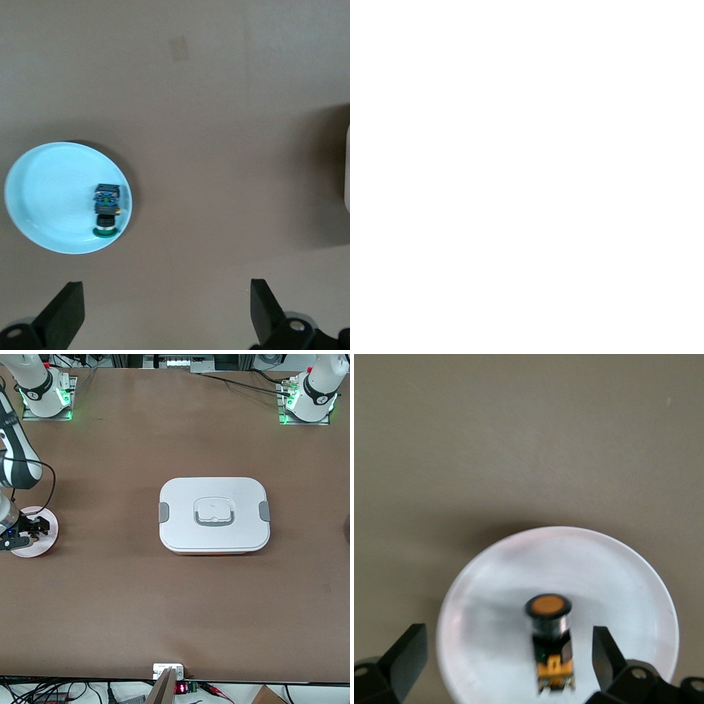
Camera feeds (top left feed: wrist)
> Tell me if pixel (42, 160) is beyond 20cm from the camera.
Yes
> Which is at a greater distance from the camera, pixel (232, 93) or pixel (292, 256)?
Pixel (292, 256) is deeper.
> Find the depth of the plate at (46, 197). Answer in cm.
Approximately 44.7cm.
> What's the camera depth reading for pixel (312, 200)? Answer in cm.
The depth is 47.0cm.
